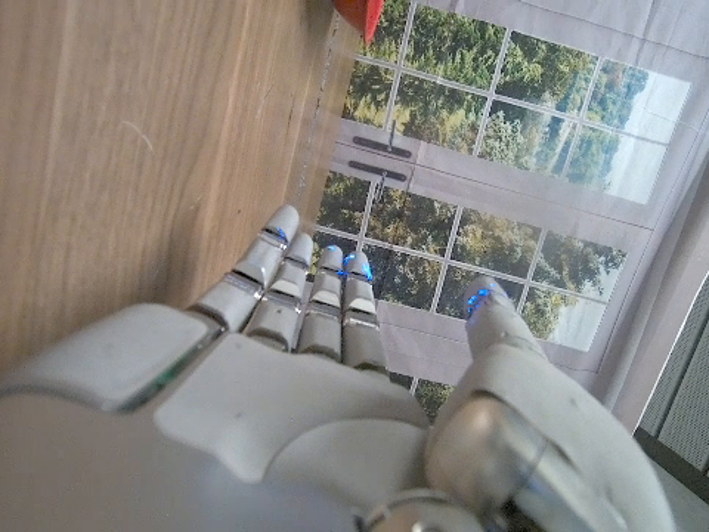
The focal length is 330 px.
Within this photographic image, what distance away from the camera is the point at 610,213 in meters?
0.721

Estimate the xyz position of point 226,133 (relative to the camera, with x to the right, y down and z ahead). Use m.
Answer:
(-0.079, -0.076, 0.213)

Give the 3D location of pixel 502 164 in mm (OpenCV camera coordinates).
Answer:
(326, -204, 715)

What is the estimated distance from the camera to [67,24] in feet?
0.328

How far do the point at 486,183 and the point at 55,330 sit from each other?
746 mm

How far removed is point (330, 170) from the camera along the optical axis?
0.731m

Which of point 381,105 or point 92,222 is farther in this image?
point 381,105

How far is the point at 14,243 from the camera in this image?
10.0 cm

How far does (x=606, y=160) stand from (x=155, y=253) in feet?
2.839

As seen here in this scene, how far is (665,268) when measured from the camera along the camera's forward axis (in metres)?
0.725

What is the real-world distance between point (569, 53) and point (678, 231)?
442 mm

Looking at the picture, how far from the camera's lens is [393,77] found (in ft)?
2.293

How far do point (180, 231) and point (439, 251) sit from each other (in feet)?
2.079

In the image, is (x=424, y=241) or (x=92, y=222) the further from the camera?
(x=424, y=241)

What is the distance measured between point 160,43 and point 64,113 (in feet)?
0.169

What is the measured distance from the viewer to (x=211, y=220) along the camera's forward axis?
22.4cm

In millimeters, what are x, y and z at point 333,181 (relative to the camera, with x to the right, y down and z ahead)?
(-45, -171, 734)

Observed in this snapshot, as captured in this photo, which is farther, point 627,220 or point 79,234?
point 627,220

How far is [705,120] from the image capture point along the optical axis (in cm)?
67.7

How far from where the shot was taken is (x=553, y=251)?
29.23 inches

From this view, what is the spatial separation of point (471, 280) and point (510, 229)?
5.30 inches
